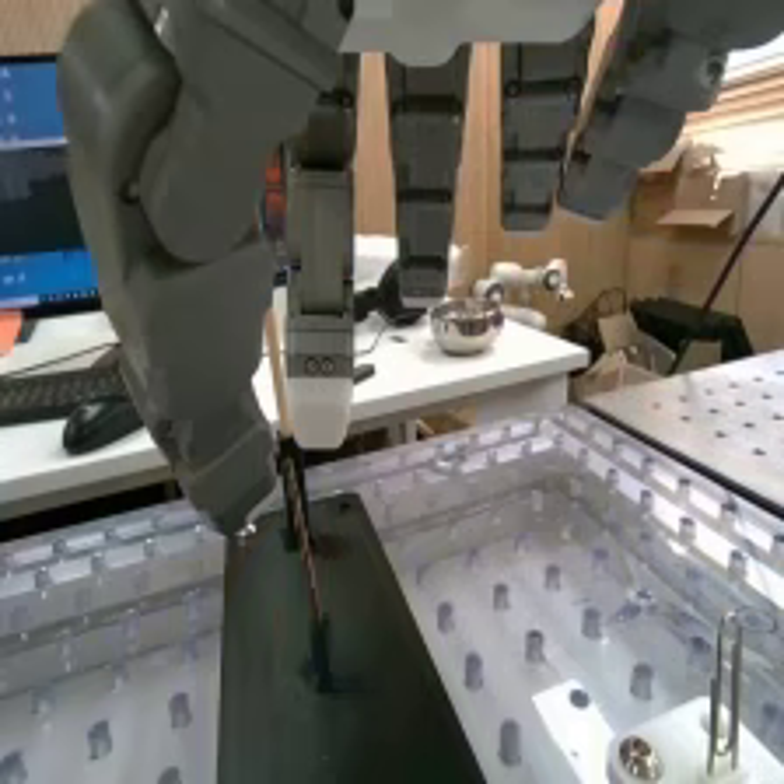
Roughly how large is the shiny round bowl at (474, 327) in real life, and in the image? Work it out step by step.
Actual size: about 10.8 cm
Edges: (432, 327), (502, 327)
Size in pixels = 502 - 432 = 70 px
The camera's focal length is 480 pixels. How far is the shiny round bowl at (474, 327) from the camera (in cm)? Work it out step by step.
Distance = focal length * actual size / size in pixels = 480 * 10.8 / 70 = 74.1 cm
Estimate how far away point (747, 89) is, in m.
2.479
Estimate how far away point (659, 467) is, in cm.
27.0
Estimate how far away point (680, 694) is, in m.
0.153
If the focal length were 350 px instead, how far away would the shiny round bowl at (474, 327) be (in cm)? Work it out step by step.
Distance = focal length * actual size / size in pixels = 350 * 10.8 / 70 = 54.0 cm
